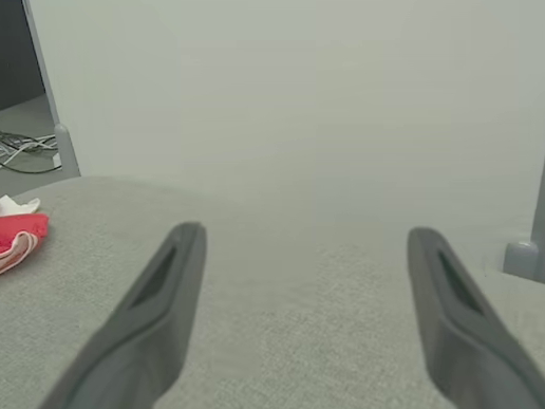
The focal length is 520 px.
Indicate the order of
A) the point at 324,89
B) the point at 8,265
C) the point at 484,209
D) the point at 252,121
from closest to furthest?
the point at 8,265
the point at 484,209
the point at 324,89
the point at 252,121

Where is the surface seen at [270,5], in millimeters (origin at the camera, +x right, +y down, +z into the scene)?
(-2, -275, 720)

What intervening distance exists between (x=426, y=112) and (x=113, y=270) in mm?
426

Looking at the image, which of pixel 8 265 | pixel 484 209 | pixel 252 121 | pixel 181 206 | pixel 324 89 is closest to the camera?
pixel 8 265

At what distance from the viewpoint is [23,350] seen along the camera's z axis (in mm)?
319

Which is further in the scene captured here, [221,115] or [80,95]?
[80,95]

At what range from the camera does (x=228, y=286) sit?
0.368 metres

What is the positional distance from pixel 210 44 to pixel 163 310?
2.581 feet

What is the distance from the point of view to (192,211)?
0.498 m

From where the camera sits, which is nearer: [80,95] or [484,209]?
[484,209]

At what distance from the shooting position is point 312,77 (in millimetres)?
724

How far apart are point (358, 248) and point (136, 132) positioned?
71.2 centimetres

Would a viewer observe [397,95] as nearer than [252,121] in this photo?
Yes

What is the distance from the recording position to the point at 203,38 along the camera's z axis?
823mm

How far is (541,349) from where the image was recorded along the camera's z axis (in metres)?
0.290

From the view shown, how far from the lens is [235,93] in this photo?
2.716 feet

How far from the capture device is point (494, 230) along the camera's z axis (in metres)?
0.639

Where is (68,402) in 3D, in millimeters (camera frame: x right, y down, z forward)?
(-26, 26, 69)

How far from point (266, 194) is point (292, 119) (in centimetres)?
14.6

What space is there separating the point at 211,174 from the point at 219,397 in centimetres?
69.0

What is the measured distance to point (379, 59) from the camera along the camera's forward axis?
0.650 meters

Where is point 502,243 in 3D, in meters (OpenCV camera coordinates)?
(0.293, 0.049, 0.639)

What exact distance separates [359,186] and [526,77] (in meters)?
0.269
